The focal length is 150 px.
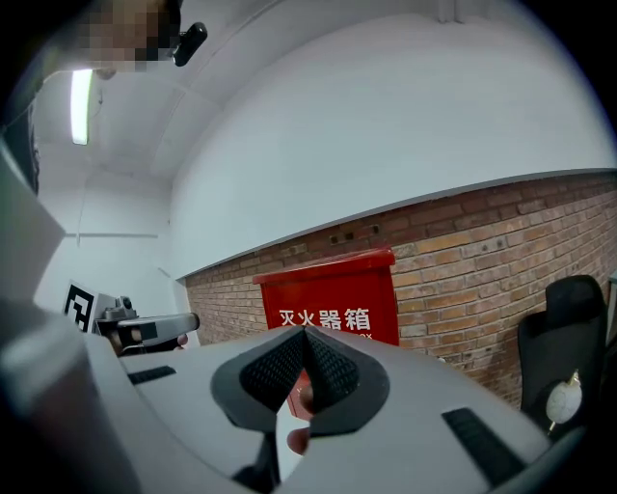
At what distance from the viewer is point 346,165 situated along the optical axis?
1.758 ft

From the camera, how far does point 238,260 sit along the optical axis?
1.06m

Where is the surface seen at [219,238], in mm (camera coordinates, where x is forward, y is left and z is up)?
(982, 663, 71)

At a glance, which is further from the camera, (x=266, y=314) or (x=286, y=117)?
(x=286, y=117)

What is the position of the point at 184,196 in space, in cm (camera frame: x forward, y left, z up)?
(146.6, 157.9, 66.2)

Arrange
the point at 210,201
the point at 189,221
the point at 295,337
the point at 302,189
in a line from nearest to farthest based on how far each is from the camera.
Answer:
the point at 295,337 < the point at 302,189 < the point at 210,201 < the point at 189,221

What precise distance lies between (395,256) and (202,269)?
1525mm

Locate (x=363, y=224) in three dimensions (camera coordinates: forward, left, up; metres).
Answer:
(0.620, -0.245, 0.107)

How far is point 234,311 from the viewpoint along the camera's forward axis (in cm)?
110.8

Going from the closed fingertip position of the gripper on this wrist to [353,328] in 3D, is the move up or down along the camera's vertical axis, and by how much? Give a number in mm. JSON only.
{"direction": "down", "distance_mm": 106}

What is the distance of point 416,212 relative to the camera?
509 millimetres

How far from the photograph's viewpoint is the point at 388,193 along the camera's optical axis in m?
0.46

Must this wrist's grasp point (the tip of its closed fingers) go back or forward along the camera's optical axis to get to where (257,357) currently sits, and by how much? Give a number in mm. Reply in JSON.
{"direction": "back", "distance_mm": 41}

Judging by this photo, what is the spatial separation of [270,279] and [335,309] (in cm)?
18.0

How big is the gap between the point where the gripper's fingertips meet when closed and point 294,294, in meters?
0.23

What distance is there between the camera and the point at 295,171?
0.66m

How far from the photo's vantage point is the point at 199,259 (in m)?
1.18

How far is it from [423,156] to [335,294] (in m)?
0.57

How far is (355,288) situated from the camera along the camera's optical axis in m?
0.26

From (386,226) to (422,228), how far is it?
15.2 centimetres

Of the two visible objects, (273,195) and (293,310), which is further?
(273,195)

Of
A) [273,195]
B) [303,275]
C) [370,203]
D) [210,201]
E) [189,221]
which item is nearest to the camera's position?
[303,275]

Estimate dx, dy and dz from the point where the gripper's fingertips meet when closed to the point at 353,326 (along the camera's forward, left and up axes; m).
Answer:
(0.155, -0.095, -0.102)

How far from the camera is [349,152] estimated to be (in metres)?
0.53

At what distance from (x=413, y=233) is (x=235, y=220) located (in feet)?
3.21

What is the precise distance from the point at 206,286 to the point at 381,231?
5.540 feet
